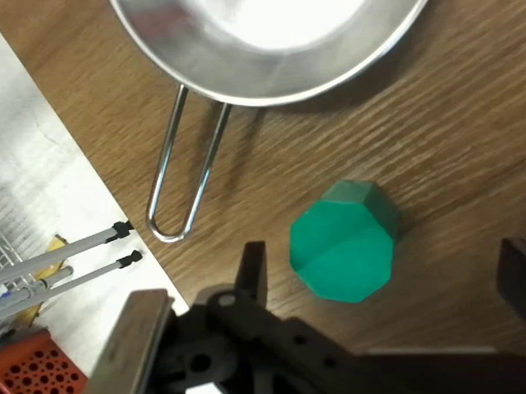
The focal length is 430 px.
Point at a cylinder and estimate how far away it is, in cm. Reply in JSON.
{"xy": [342, 250], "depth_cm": 15.8}
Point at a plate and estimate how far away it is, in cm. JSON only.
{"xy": [266, 87], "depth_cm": 17.4}
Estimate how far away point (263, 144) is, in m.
0.201
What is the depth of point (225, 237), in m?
0.219
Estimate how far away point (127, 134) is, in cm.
21.8
